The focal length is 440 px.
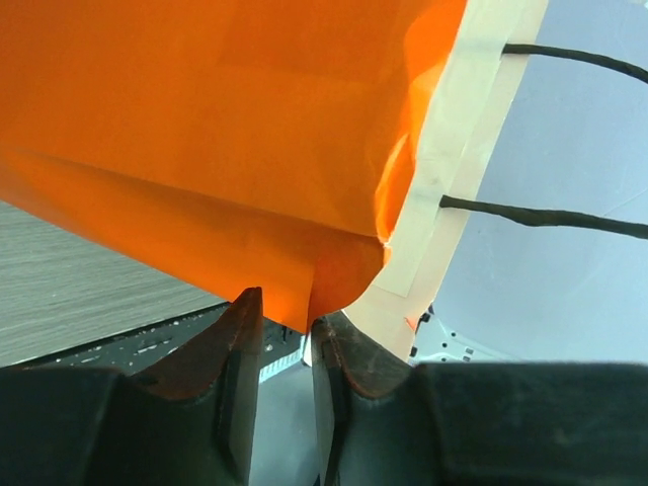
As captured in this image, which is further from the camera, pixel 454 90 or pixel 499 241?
pixel 499 241

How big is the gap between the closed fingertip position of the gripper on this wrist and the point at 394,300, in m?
0.04

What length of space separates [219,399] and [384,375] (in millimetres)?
29

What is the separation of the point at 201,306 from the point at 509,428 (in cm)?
43.8

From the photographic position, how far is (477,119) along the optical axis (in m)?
0.18

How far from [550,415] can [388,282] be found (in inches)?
5.08

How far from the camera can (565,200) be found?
0.75 meters

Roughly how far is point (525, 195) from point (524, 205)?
16 mm

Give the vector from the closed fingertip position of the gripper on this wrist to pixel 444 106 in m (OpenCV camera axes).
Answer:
(0.062, -0.074, 0.033)

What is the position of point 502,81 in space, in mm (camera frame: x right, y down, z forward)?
(70, -64, 179)

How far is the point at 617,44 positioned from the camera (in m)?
0.69

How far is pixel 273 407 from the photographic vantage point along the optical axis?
61.7 centimetres

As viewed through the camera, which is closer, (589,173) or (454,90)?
(454,90)

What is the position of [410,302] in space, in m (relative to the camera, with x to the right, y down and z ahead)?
(0.030, 0.021, 0.157)

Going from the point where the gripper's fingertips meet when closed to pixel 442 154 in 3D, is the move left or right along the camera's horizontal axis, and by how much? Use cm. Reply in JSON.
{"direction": "right", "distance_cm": 6.0}

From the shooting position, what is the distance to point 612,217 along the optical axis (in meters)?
0.72

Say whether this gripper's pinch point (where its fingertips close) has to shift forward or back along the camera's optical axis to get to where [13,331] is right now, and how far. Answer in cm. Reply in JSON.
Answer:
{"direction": "forward", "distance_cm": 13.9}

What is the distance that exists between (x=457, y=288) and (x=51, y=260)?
0.72 metres

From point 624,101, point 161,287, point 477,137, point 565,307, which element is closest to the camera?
point 477,137

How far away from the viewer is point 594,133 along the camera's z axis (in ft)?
2.35

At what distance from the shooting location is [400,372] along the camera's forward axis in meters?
0.08

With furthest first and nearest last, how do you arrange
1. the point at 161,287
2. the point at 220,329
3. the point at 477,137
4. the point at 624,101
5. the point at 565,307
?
the point at 565,307
the point at 624,101
the point at 161,287
the point at 477,137
the point at 220,329

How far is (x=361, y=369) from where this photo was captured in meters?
0.08

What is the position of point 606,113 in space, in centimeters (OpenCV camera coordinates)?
(43.6, -20.0, 70.6)

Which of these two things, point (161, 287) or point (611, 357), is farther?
point (611, 357)

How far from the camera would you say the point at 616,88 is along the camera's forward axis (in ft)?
2.29

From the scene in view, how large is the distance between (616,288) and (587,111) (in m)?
0.28
